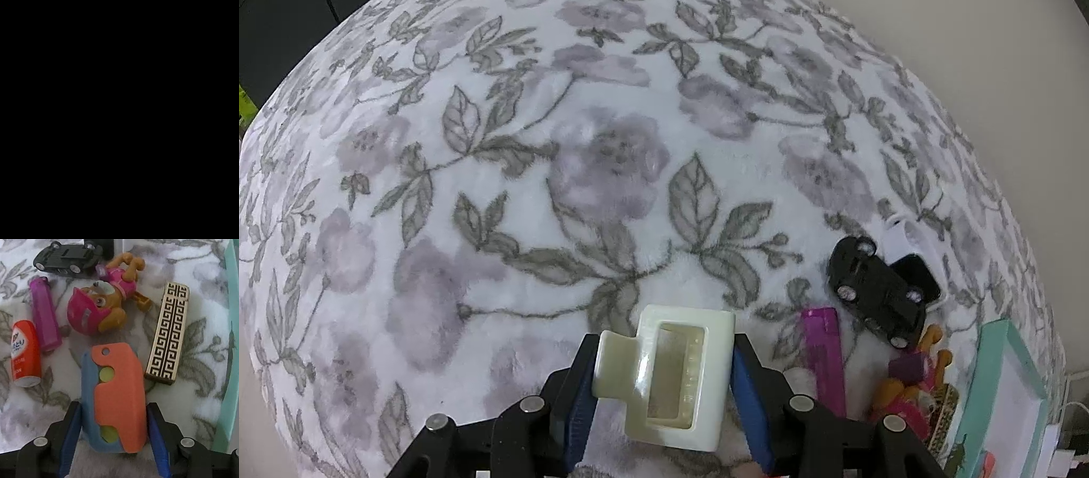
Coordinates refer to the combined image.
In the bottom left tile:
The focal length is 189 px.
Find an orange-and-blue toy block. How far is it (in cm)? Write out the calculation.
Location: (113, 397)
Edges: (108, 343), (118, 452)
Apparent size = sqrt((118 - 108)**2 + (452 - 343)**2) = 109 px
Physical size ~ 6.8 cm
Depth = focal length * physical size / apparent size = 189 * 6.8 / 109 = 11.8 cm
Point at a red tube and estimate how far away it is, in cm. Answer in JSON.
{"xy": [26, 352], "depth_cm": 13.2}
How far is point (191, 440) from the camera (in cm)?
7.5
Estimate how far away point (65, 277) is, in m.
0.176
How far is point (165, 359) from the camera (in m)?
0.120
